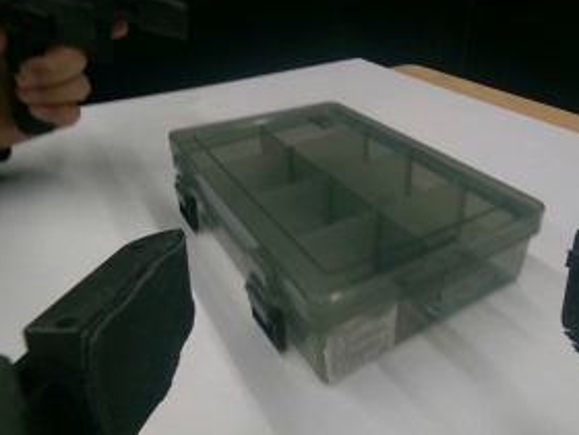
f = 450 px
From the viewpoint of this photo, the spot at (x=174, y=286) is 8 cm away.
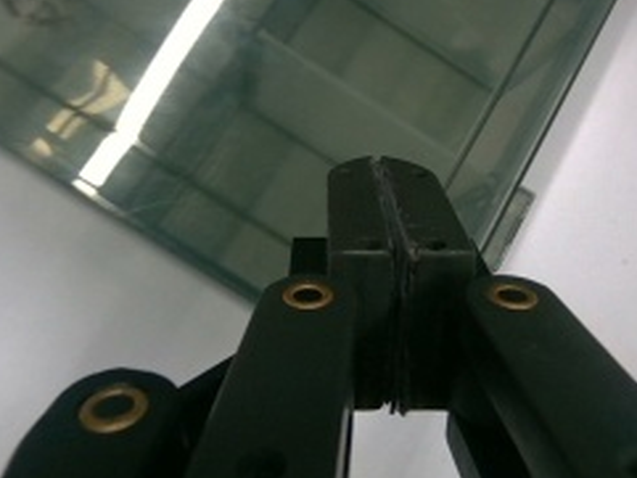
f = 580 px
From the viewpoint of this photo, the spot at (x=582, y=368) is 6 cm away.
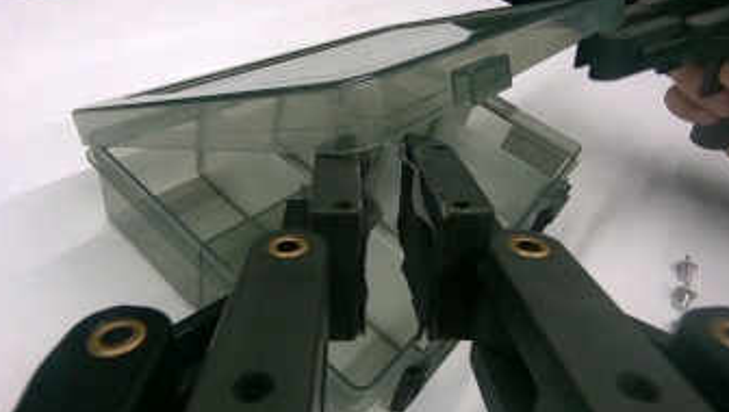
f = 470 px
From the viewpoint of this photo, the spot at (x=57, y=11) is 30 cm away.
